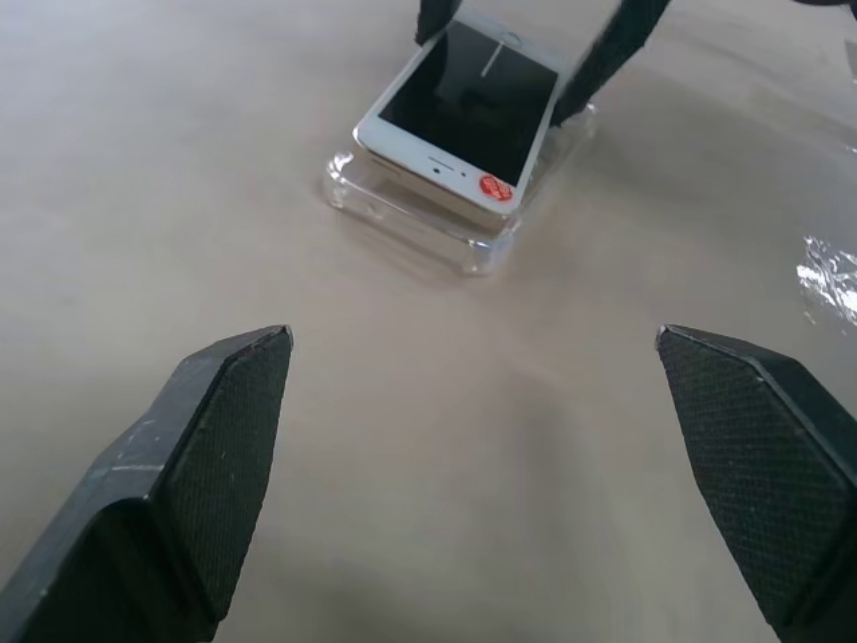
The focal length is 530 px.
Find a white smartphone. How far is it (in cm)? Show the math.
Location: (457, 130)
Edges: (398, 76), (538, 151)
Span in the image = √((538 - 398)² + (151 - 76)²) = 159 px
True span ≈ 5.4 cm
Distance = focal length × true span / span in the image = 530 × 5.4 / 159 = 18.0 cm
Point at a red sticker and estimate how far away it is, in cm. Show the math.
Location: (496, 188)
Edges: (480, 179), (511, 198)
Span in the image = √((511 - 480)² + (198 - 179)²) = 36 px
True span ≈ 1.1 cm
Distance = focal length × true span / span in the image = 530 × 1.1 / 36 = 16.2 cm
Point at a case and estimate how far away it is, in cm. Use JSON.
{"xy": [474, 251], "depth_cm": 15.9}
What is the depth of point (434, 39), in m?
0.201
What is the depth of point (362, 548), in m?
0.096
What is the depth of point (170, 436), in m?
0.061
